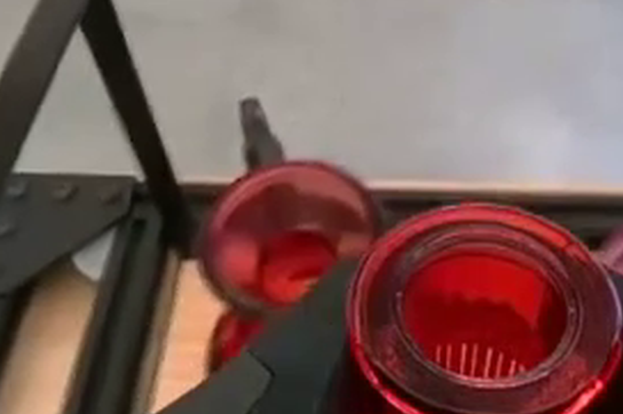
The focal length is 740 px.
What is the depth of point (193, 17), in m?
1.653
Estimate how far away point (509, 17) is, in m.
1.649
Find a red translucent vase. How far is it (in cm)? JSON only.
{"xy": [482, 303], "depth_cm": 9.2}
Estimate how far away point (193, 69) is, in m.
1.554
